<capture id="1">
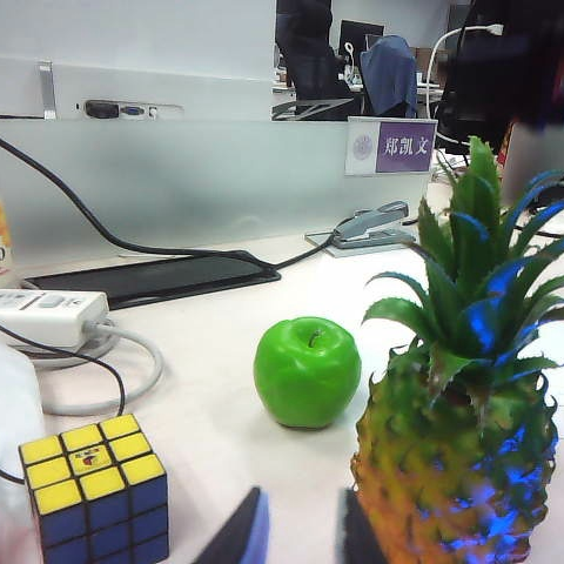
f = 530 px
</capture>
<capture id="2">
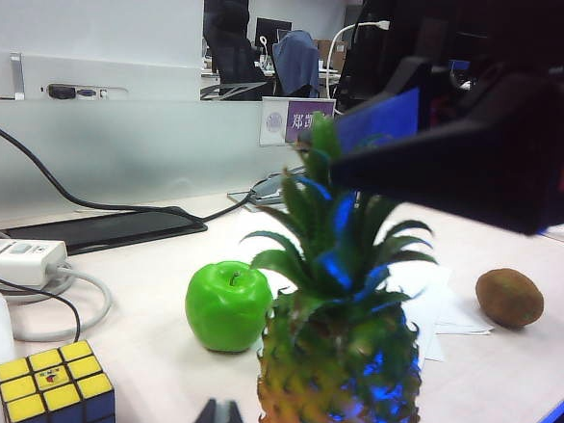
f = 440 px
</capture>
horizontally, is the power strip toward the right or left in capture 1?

left

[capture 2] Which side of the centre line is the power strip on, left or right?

left

